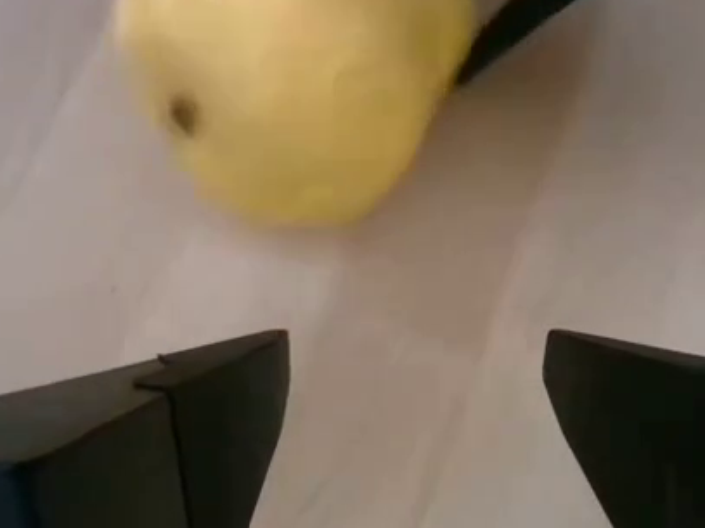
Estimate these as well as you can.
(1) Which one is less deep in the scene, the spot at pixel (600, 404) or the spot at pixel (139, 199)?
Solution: spot at pixel (600, 404)
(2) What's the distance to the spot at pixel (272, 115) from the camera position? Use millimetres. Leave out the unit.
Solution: 117
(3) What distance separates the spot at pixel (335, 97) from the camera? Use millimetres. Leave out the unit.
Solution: 118
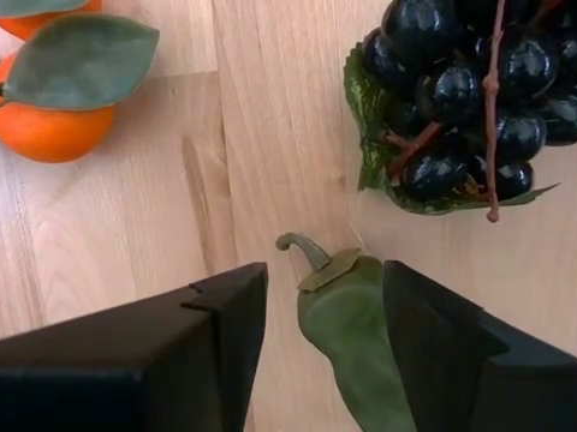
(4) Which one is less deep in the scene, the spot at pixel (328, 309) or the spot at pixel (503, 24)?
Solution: spot at pixel (503, 24)
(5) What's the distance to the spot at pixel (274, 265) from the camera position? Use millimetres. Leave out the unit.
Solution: 162
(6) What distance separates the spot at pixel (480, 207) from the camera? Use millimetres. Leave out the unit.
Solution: 119
